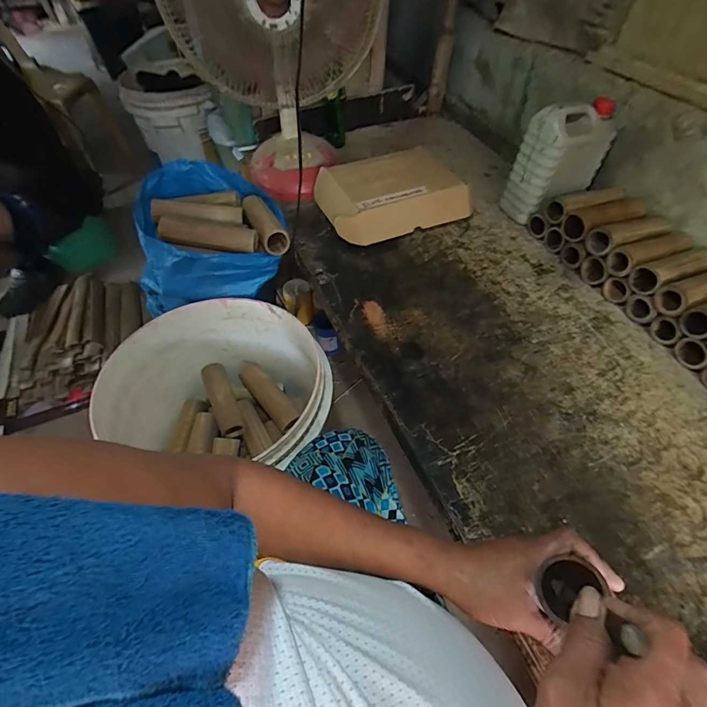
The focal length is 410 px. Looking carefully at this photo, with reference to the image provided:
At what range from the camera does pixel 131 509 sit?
20.5cm

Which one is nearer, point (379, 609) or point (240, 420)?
point (379, 609)

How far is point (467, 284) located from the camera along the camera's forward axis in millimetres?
809

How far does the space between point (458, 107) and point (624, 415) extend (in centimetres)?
109.0

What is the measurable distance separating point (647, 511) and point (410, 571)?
373mm

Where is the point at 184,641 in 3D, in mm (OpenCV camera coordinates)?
(-77, 131, 188)

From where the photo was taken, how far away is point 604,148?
85.5cm

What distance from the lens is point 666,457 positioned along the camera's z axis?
591 millimetres

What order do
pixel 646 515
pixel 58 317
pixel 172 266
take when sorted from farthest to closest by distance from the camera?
pixel 58 317 → pixel 172 266 → pixel 646 515

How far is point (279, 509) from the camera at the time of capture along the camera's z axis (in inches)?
15.18

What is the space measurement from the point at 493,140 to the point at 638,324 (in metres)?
0.743

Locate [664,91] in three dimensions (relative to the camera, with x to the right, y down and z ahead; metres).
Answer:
(0.607, -0.512, 0.789)

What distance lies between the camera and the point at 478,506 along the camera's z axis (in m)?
0.538

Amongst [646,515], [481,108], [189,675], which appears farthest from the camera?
[481,108]

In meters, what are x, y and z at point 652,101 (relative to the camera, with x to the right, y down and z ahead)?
(0.593, -0.499, 0.802)

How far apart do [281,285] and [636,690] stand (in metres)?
1.305

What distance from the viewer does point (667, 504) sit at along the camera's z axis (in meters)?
0.545

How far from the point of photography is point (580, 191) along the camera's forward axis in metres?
0.883

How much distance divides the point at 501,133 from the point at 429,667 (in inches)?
50.07

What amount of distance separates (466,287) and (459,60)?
2.782 feet

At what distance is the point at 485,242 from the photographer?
0.897 metres

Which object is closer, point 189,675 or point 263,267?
point 189,675

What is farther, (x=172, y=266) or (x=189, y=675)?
(x=172, y=266)
